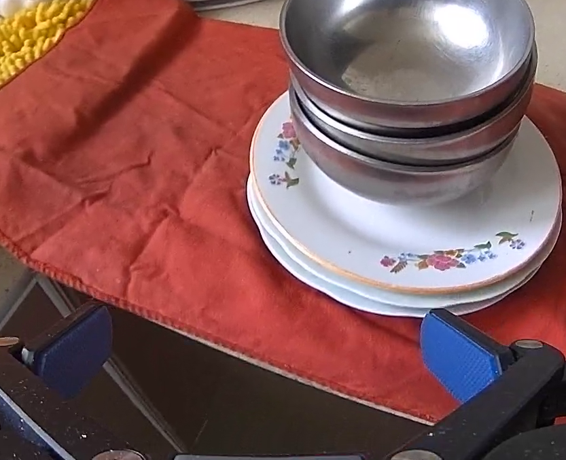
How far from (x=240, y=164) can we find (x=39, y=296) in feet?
0.519

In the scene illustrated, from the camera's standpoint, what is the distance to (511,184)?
0.251 metres

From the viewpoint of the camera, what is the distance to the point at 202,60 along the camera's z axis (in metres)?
0.378

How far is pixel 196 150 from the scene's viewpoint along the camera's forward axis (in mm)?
314

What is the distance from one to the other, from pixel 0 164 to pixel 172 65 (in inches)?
6.07

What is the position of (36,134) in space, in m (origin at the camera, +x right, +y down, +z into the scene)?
(-0.170, -0.064, 0.316)

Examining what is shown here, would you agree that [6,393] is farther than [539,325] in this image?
No

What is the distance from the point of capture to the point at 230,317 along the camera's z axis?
0.243 metres

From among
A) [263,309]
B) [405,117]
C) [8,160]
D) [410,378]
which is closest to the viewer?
[405,117]

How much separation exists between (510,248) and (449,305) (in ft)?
0.138

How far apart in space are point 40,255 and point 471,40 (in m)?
0.253

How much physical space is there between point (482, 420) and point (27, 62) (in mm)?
431

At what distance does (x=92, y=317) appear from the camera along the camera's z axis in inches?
4.88

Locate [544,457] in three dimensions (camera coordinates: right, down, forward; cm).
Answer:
(3.6, 3.2, 5.9)

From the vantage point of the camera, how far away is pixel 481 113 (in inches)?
7.15

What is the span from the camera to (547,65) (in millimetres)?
380

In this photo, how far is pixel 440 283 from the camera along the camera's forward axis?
0.217 metres

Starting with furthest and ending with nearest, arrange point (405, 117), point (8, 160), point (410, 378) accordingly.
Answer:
1. point (8, 160)
2. point (410, 378)
3. point (405, 117)

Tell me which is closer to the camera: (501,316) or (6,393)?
(6,393)

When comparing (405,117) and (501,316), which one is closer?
(405,117)

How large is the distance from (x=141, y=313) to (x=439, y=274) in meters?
0.146

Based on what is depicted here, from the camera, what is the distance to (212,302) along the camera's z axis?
248 millimetres

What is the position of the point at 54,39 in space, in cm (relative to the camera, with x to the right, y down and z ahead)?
(-20.4, -16.8, 39.8)
